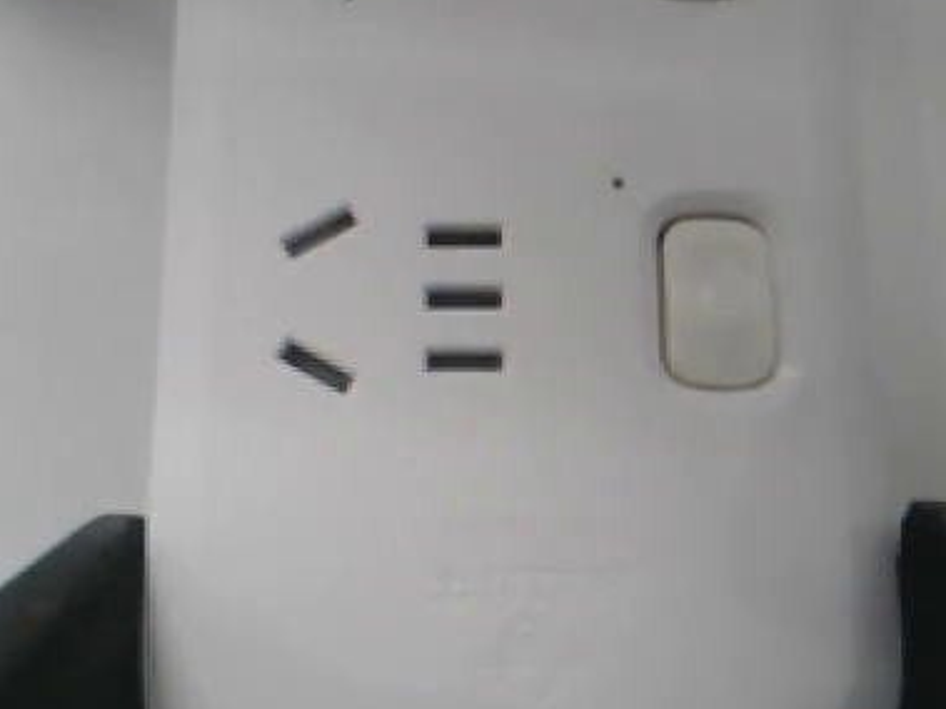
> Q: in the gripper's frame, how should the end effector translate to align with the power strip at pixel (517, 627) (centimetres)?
Centering the claw on the power strip at pixel (517, 627) means moving it 0.1 centimeters to the left and 1.3 centimeters up.
